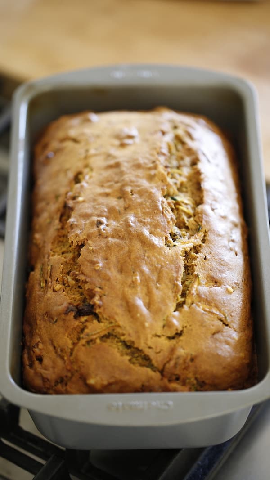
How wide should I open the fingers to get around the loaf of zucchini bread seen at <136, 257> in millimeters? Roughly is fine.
124 millimetres.
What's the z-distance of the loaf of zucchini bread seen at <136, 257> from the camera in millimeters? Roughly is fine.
450 millimetres.
